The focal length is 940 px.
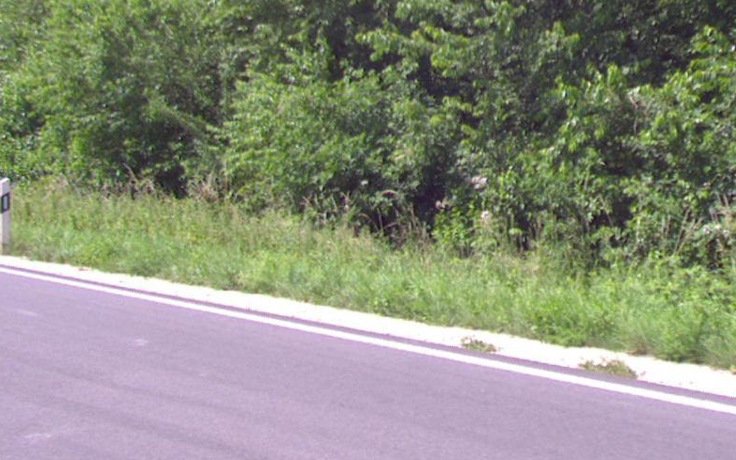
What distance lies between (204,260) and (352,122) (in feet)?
12.8

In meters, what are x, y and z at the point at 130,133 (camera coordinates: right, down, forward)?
(-4.83, -1.95, 19.83)

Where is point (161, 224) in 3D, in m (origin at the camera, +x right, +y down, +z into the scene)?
(-3.06, -0.11, 14.62)

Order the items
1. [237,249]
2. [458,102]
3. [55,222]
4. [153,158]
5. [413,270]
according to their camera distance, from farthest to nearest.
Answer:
[153,158], [55,222], [458,102], [237,249], [413,270]

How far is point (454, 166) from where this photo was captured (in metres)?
14.2

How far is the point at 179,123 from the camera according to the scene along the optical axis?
17584 millimetres

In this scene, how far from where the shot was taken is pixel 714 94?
1281cm

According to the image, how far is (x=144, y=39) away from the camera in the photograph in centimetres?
1905

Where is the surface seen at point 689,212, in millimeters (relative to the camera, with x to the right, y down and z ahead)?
(4074, -202, 11535)

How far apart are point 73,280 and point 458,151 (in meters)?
5.62

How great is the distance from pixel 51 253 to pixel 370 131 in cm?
483

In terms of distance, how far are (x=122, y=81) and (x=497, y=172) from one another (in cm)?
908

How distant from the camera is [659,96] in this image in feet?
38.9

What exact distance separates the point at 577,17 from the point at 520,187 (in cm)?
444

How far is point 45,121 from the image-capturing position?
1012 inches

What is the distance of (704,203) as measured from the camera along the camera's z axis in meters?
11.2

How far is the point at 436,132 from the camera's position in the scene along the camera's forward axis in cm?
1344

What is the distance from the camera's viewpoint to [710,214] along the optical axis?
1116 centimetres

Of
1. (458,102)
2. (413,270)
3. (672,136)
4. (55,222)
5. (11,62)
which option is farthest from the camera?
(11,62)

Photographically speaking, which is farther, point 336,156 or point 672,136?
point 336,156

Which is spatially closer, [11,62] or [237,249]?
[237,249]

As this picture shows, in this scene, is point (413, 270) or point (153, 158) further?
point (153, 158)

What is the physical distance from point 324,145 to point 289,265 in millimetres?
5247
